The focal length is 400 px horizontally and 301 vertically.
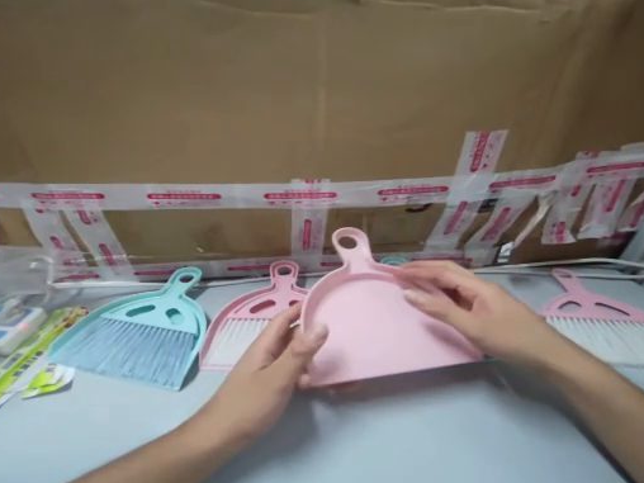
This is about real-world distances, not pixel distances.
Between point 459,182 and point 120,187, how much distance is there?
392 mm

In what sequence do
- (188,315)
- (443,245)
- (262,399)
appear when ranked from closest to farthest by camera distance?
(262,399) → (188,315) → (443,245)

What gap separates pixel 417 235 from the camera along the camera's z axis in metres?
0.563

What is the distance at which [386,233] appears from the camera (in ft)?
1.895

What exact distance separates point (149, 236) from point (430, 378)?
0.387 meters

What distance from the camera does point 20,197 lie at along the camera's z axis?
1.443 ft

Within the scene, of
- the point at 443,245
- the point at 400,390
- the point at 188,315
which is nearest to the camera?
the point at 400,390

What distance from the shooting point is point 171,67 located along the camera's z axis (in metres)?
0.342

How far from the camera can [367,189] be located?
1.543 feet

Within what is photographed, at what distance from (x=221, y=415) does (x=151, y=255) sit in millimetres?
303

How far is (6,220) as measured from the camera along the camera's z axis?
1.532 feet

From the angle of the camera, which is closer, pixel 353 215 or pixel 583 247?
pixel 353 215

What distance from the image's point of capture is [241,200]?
45.8 cm

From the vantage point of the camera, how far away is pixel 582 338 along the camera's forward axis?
49.6cm

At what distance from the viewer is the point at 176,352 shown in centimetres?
44.8

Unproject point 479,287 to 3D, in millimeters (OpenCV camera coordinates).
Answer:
(144, 54, 395)

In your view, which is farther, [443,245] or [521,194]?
[443,245]

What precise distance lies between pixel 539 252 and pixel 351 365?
0.406 meters

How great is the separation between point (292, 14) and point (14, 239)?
0.478m

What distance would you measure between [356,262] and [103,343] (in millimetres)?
317

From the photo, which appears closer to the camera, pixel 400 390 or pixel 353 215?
pixel 400 390

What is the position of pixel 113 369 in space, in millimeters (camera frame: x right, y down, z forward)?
(-225, 180, 432)

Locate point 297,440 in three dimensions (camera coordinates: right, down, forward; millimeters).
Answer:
(-23, 230, 378)
